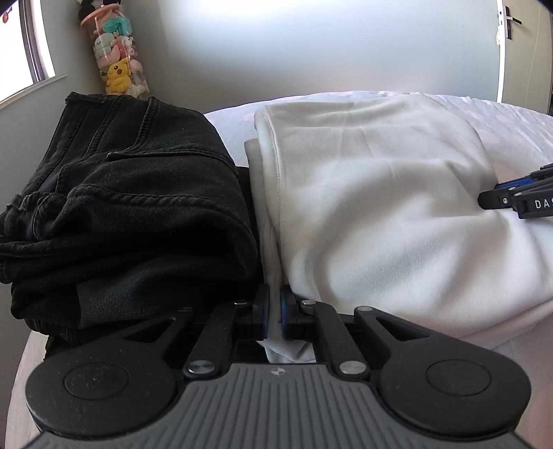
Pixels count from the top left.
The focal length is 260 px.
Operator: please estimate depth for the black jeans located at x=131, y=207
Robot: Its depth is about 11.7 centimeters.
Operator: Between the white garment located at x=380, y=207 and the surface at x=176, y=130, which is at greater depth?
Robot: The surface at x=176, y=130.
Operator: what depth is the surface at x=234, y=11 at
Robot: The depth is 105.6 centimeters.
